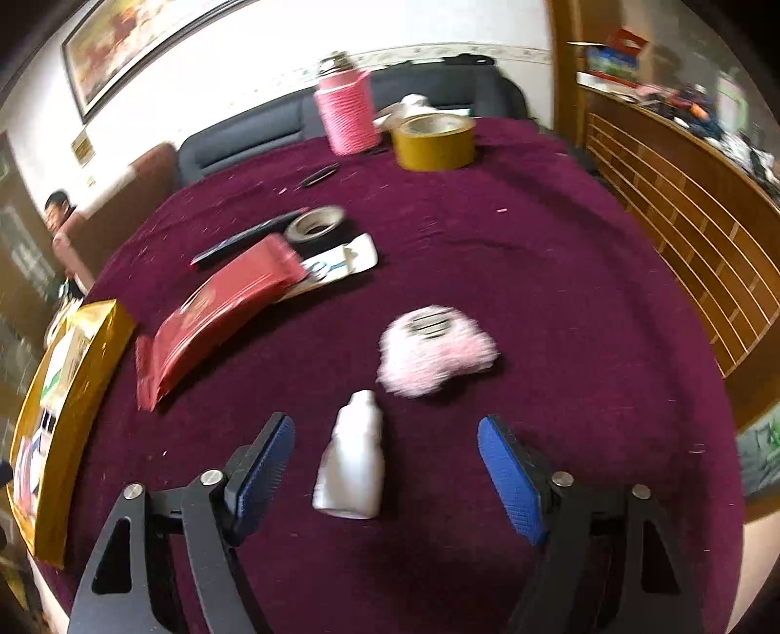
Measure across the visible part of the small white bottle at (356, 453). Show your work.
Actual size ≈ 2.8 cm
Edges: (325, 449), (384, 458)
Size in the image = √((384 − 325)² + (458 − 449)²) = 60 px
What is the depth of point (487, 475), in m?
0.127
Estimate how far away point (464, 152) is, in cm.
31.1
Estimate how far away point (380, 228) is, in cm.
26.4
